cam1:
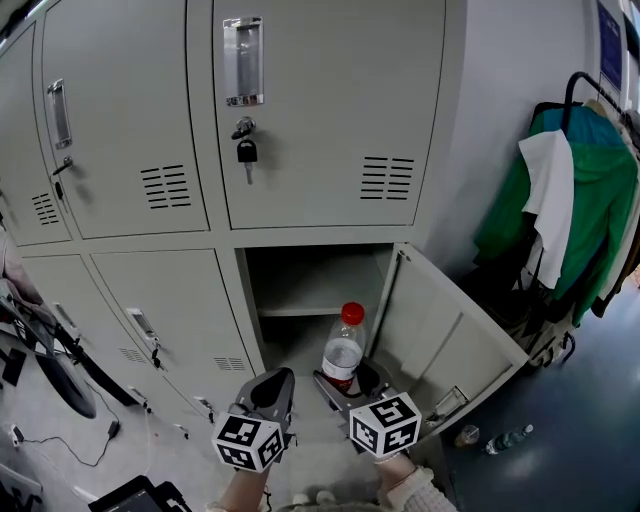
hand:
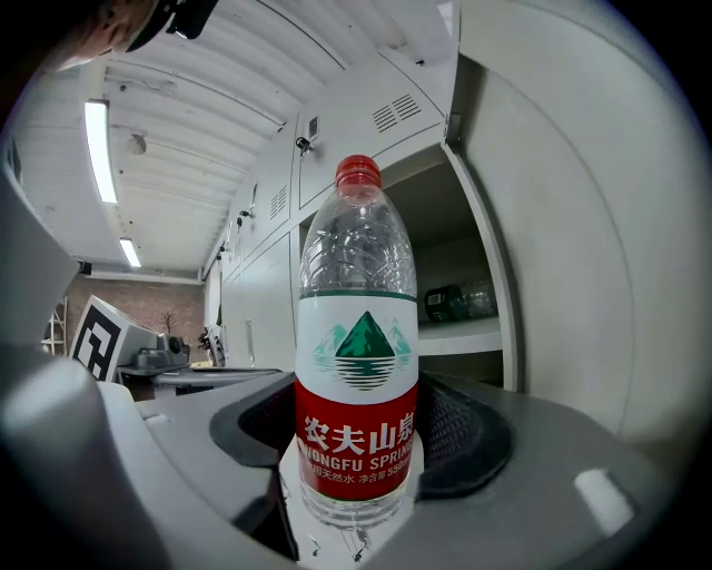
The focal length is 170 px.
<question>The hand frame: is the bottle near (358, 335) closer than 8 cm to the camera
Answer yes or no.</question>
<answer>Yes.</answer>
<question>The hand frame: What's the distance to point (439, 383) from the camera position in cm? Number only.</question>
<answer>6.4</answer>
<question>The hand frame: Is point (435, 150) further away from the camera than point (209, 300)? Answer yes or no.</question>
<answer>No.</answer>
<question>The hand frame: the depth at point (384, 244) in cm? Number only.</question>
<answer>7.4</answer>
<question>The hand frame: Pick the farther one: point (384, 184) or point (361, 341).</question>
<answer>point (384, 184)</answer>
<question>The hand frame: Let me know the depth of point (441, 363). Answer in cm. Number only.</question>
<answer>46.5</answer>
